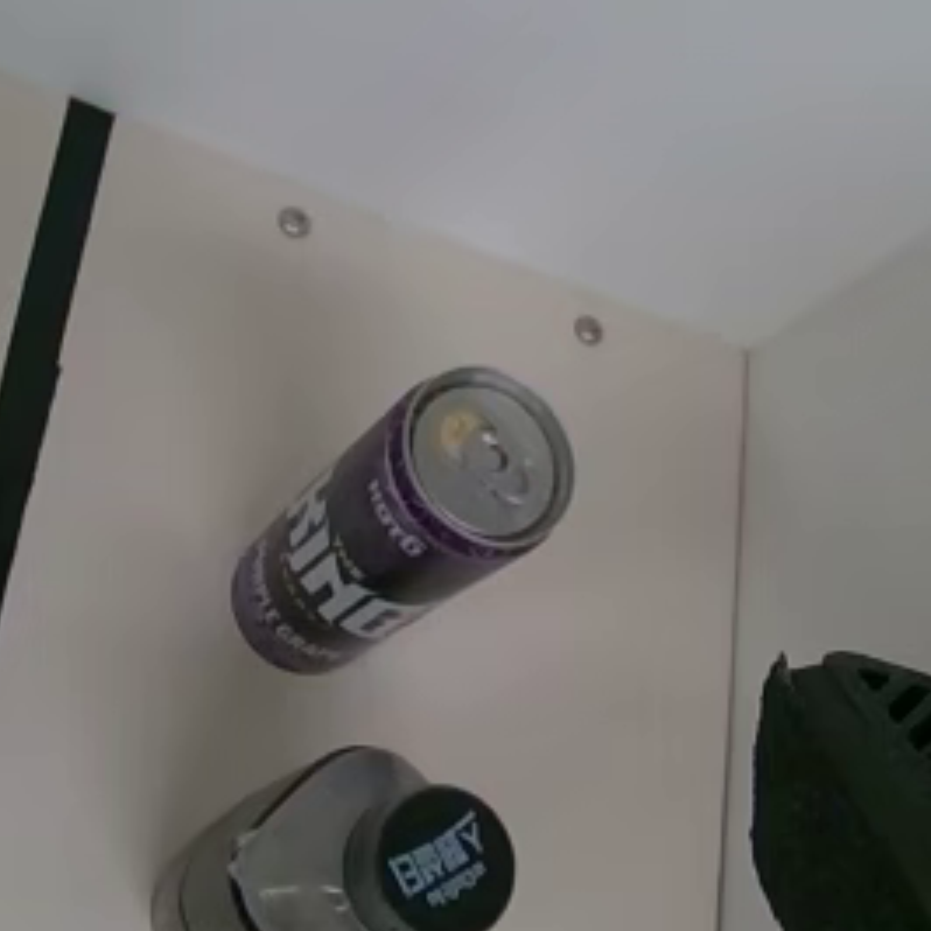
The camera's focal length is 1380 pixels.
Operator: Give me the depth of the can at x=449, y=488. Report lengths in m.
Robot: 0.381 m
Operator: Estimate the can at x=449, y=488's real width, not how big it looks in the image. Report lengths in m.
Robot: 0.053 m
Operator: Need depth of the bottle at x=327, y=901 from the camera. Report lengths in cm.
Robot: 35.0 cm
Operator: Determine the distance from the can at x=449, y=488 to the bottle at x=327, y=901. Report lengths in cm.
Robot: 11.7 cm
